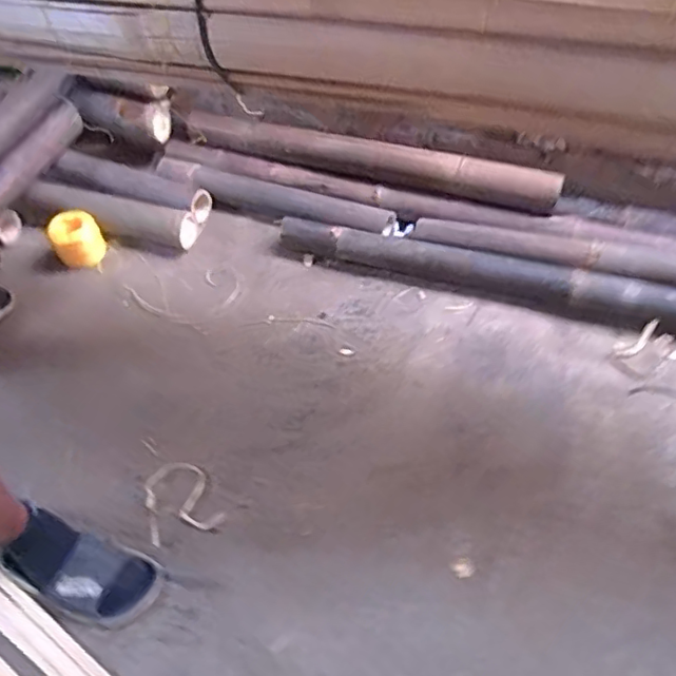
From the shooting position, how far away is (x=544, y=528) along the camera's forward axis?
918 millimetres

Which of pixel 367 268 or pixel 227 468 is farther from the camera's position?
pixel 367 268

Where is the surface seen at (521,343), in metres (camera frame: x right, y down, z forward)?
(0.347, 0.010, 1.136)

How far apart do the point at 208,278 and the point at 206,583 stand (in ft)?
2.089

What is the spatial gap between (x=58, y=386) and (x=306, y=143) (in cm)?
73.1

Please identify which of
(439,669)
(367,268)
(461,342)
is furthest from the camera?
(367,268)

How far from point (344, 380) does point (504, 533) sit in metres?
0.392

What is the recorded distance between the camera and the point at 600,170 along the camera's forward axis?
4.099 ft

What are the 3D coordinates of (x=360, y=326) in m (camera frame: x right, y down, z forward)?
(0.045, -0.023, 1.206)

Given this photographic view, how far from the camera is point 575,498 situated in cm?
94.7

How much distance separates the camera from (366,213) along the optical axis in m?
1.327

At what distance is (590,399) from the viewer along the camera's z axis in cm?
106.2

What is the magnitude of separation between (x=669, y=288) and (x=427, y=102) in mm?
635

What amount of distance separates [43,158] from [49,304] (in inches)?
13.62

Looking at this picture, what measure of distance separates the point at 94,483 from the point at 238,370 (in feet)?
1.026

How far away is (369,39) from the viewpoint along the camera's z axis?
71.4 cm

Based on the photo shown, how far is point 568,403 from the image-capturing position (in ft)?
3.483

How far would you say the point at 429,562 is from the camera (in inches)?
35.83

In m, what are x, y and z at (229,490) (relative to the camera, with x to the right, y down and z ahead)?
(-0.180, 0.254, 1.010)

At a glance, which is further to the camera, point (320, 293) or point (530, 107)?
point (320, 293)

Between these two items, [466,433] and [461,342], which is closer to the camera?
[466,433]

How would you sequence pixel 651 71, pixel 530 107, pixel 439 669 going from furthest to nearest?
pixel 439 669 > pixel 530 107 > pixel 651 71

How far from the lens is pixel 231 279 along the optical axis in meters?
1.292
